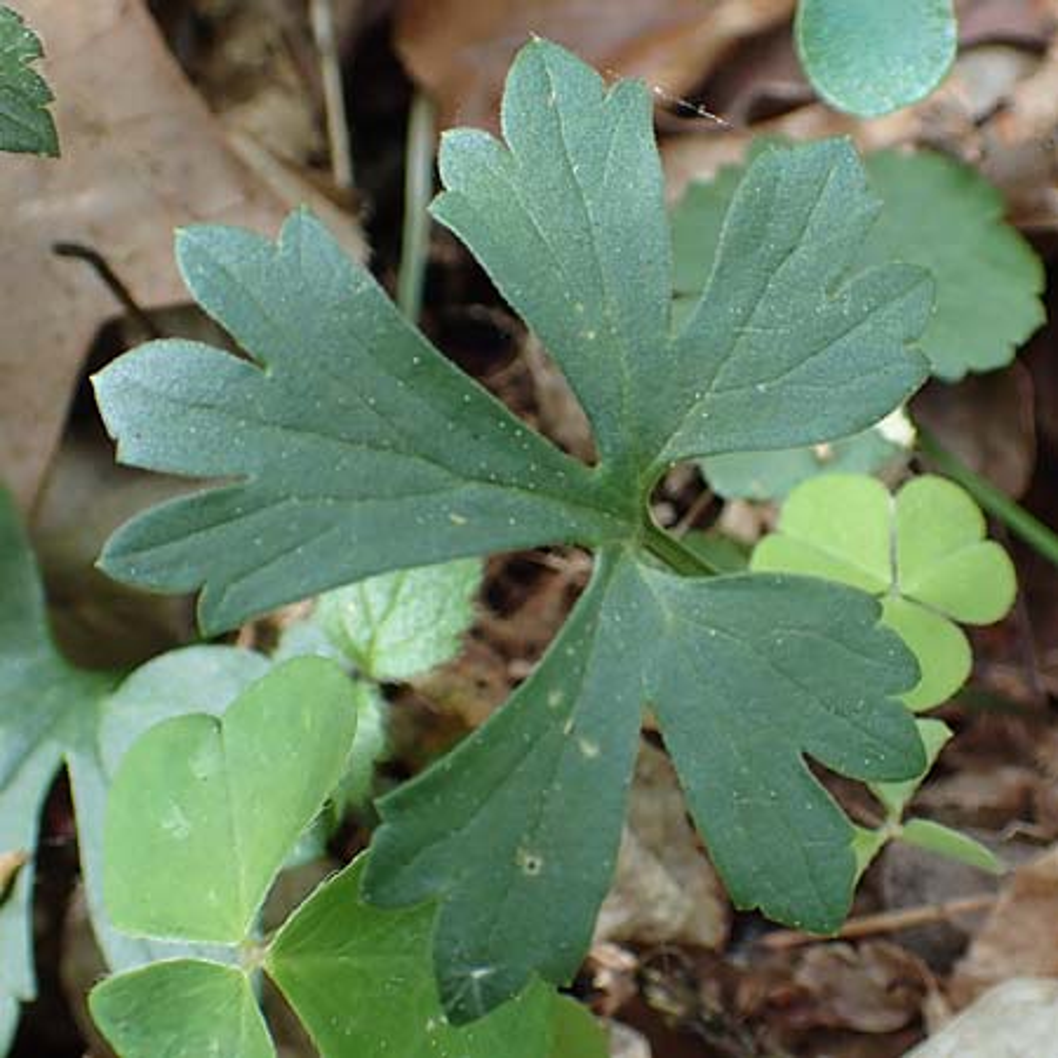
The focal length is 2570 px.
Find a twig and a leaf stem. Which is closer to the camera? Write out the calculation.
Twig: pixel (882, 922), depth: about 17.2 cm
Leaf stem: pixel (417, 205), depth: about 19.4 cm
Comparison: 17.2 < 19.4
Closer: twig
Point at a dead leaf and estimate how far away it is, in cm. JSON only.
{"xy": [661, 871], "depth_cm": 17.1}
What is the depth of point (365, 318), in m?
0.14
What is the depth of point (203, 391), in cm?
13.6
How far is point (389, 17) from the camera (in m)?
0.20
